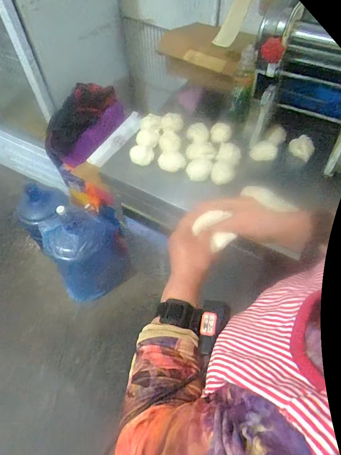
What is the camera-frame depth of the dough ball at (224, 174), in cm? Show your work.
Opposite edges: (210, 173), (235, 173)
Real size across the line of sight ≈ 7.2 cm
Size in pixels = 235 - 210 = 25 px
Focal length ≈ 300 px
Distance = focal length × real size / size in pixels = 300 × 7.2 / 25 = 86.4 cm
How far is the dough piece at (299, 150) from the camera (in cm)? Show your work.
Opposite edges: (290, 140), (312, 155)
Real size across the line of sight ≈ 7.5 cm
Size in pixels = √((312 - 290)² + (155 - 140)²) = 27 px
Distance = focal length × real size / size in pixels = 300 × 7.5 / 27 = 83.3 cm
